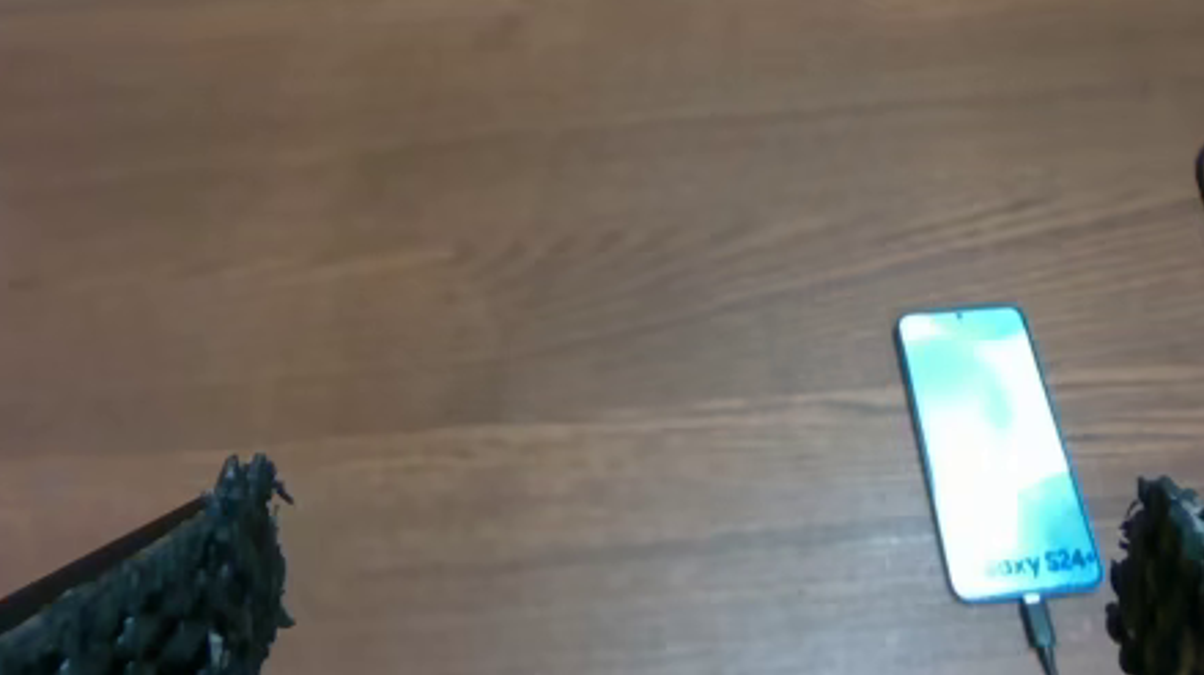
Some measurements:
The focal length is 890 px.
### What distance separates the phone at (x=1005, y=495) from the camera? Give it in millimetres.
Depth: 459 mm.

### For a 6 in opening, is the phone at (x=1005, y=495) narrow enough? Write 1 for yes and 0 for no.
1

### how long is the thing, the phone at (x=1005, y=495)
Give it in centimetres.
Looks like 15.5 cm.

